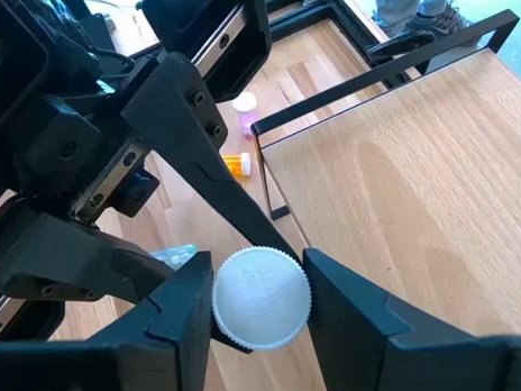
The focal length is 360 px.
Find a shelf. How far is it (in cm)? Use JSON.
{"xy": [421, 169], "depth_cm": 24.9}
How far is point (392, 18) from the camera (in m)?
1.299
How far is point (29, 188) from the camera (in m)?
0.118
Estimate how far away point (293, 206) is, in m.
0.258
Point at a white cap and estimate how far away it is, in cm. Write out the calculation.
Location: (263, 294)
Endpoints: (261, 247), (261, 349)
Span in the image = 349 - 247 = 102 px
Actual span ≈ 2.6 cm
Distance = focal length × actual span / span in the image = 360 × 2.6 / 102 = 9.2 cm
